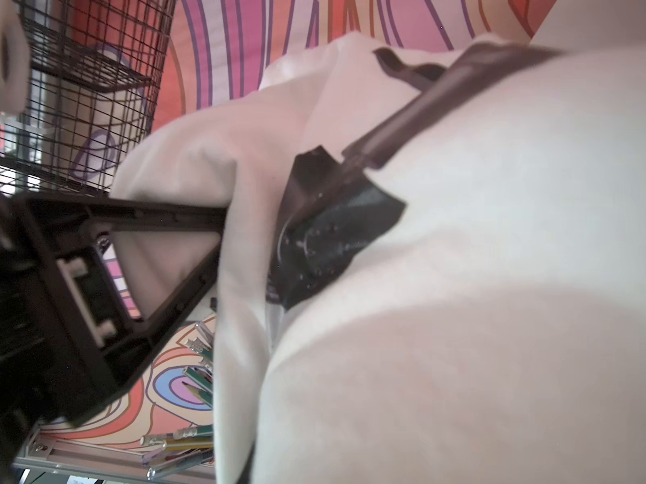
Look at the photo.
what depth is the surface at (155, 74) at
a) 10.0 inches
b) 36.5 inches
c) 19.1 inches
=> a
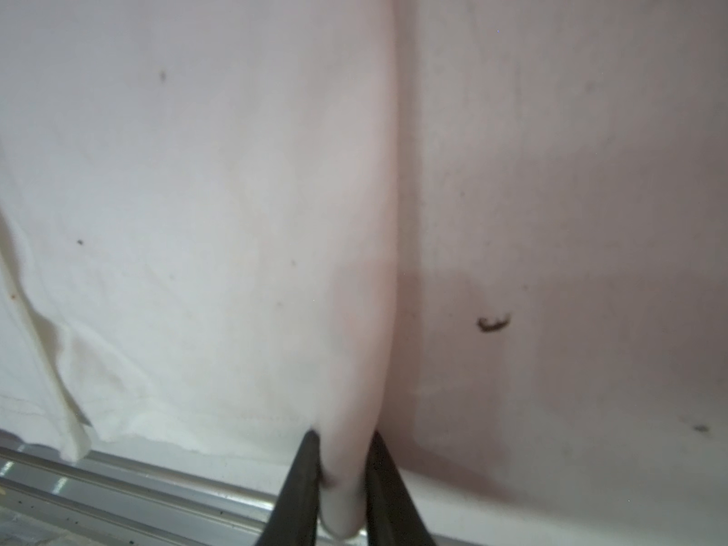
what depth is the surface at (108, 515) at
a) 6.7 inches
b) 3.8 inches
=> a
